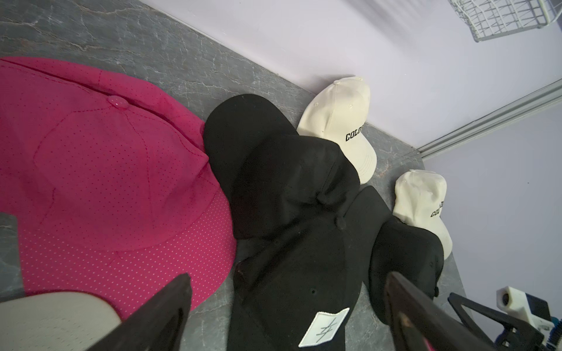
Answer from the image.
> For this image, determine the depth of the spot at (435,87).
About 0.496 m
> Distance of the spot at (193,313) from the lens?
About 0.210 m
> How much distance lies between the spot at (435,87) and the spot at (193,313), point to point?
About 0.654 m
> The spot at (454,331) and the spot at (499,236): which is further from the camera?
The spot at (499,236)
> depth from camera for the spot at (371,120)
About 0.591 m
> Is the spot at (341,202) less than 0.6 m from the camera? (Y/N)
Y
